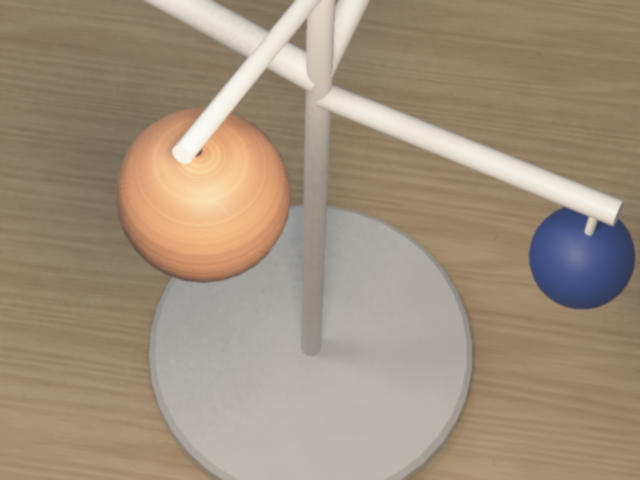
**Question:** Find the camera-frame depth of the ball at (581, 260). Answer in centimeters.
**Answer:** 72.5 centimeters.

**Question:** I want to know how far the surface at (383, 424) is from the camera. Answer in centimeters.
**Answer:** 94.4 centimeters.

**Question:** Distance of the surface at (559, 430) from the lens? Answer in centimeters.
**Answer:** 95.9 centimeters.

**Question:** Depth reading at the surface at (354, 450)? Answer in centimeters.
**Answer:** 93.8 centimeters.

